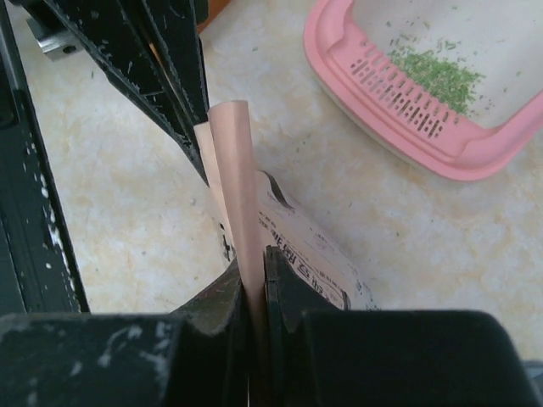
Point (493, 292) farther than point (135, 81) by? (Unit: cm)
Answer: Roughly 31.2 cm
Between point (198, 19) and point (135, 81), what's the distance? (Unit: cm)
Answer: Roughly 6.5 cm
Compared with point (84, 281), is point (198, 19) closer to the camera?
Answer: Yes
How far off is point (354, 236) from whoever took this picture? (Unit: cm)
Answer: Roughly 43.2 cm
Could you tell me how far apart point (354, 236) and point (28, 282) really are? (Unit: cm)
Answer: Roughly 41.9 cm
Where along the depth axis is point (28, 282), counting from the camera? (Unit: cm)
Answer: Roughly 41.5 cm
Give the depth of point (199, 278) relative to the camera. (Unit: cm)
Answer: Roughly 42.3 cm
